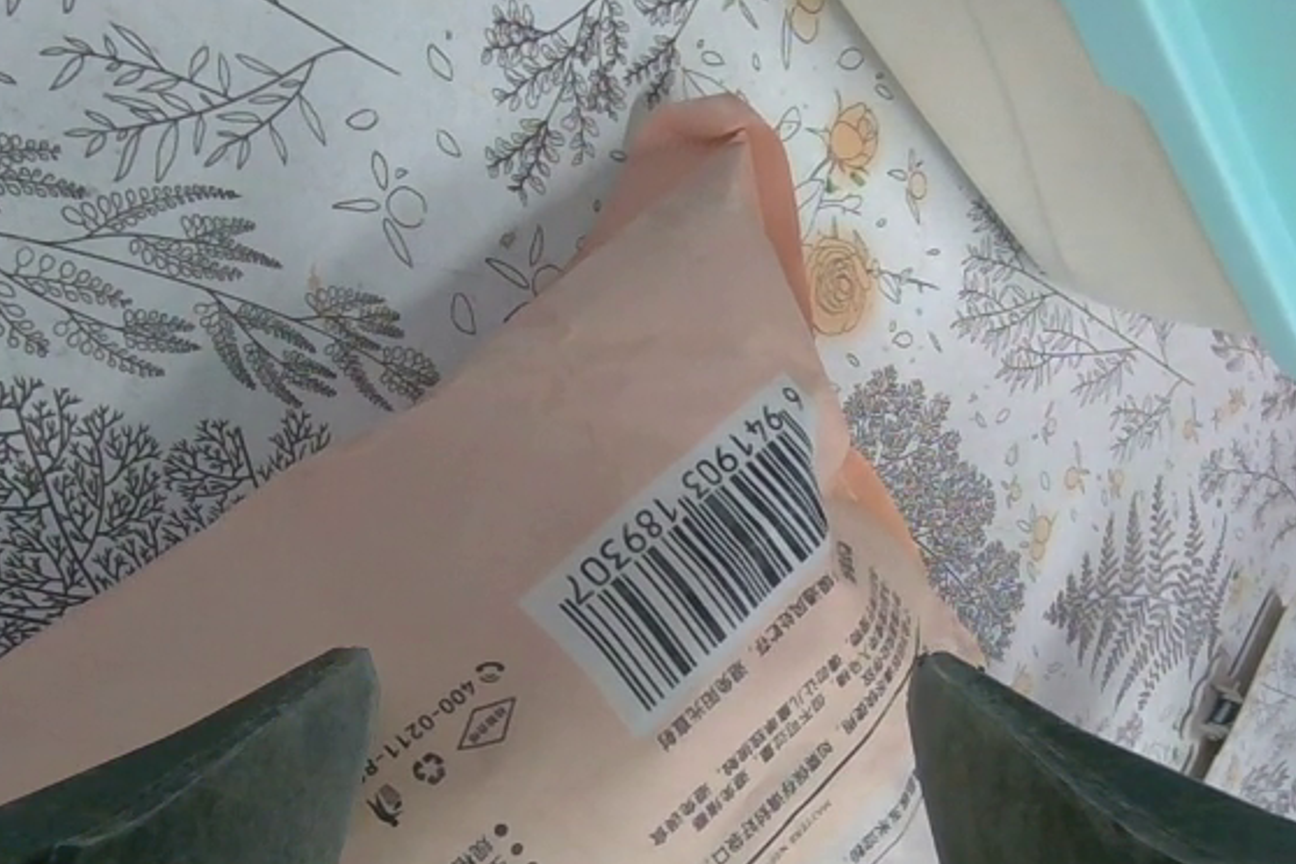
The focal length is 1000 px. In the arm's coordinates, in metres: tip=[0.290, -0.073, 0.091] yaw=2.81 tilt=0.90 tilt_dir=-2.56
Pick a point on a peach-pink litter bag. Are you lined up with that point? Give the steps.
Peach-pink litter bag: pixel (600, 544)
Where the gripper would land if it went straight down: (559, 632)
Error right in the picture ≈ 0.013 m
Error up in the picture ≈ 0.013 m
Picture right, in the arm's axes = (cos(yaw), sin(yaw)) = (cos(2.81), sin(2.81)) = (-0.946, 0.326)
Picture up, in the arm's axes = (-sin(yaw), cos(yaw)) = (-0.326, -0.946)
Move = error right * picture right + error up * picture up = 0.013 * (-0.946, 0.326) + 0.013 * (-0.326, -0.946) = (-0.017, -0.008) m
Goal = tip + move = (0.290, -0.073) + (-0.017, -0.008) = (0.273, -0.081) m
Length of the move = sqrt((-0.017)^2 + (-0.008)^2) = 0.019 m
Lined up (within 0.02 m)? 0.019 < 0.02, so yes
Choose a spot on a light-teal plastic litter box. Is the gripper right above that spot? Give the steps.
Light-teal plastic litter box: pixel (1243, 142)
Where the gripper would land if it went straight down: (559, 632)
Error right in the picture ≈ 0.147 m
Error up in the picture ≈ 0.090 m
Picture right, in the arm's axes = (cos(yaw), sin(yaw)) = (cos(2.81), sin(2.81)) = (-0.946, 0.326)
Picture up, in the arm's axes = (-sin(yaw), cos(yaw)) = (-0.326, -0.946)
Move = error right * picture right + error up * picture up = 0.147 * (-0.946, 0.326) + 0.090 * (-0.326, -0.946) = (-0.168, -0.037) m
Goal = tip + move = (0.290, -0.073) + (-0.168, -0.037) = (0.122, -0.110) m
Length of the move = sqrt((-0.168)^2 + (-0.037)^2) = 0.172 m
Lined up (within 0.02 m)? 0.172 >= 0.02, so no
